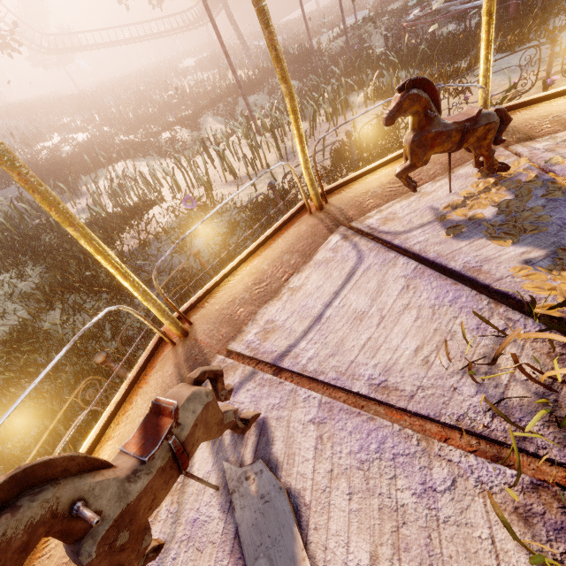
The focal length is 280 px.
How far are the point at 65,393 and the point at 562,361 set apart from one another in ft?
20.8

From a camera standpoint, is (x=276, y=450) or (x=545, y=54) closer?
(x=276, y=450)

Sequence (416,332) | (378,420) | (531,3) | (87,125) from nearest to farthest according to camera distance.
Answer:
(378,420)
(416,332)
(531,3)
(87,125)

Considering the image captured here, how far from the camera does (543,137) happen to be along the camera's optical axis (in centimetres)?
263

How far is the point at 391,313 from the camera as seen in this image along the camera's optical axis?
194 cm

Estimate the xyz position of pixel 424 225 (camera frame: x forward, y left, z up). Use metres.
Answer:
(2.44, -1.21, 0.50)

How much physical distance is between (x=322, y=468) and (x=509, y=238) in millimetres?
1961

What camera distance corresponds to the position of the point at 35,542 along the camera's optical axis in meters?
0.81

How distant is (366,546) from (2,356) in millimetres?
6888

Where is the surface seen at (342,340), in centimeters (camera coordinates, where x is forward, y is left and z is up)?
(194, -41, -39)

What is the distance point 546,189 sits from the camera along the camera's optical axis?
215cm

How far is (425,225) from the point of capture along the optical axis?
2422mm

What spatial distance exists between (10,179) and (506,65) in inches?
963

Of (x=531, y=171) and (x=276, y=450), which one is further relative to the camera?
(x=531, y=171)

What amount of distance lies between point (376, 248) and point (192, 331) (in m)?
1.74

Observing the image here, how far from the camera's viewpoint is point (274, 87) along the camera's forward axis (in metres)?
17.7

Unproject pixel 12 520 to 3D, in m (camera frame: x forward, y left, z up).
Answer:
(0.78, 0.74, -0.65)

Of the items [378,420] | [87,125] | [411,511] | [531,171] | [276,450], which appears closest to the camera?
[411,511]

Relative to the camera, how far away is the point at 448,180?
252cm

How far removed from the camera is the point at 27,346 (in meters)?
5.07

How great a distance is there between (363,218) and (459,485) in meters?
2.21

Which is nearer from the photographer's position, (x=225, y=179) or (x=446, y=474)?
(x=446, y=474)

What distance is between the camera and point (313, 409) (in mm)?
1645
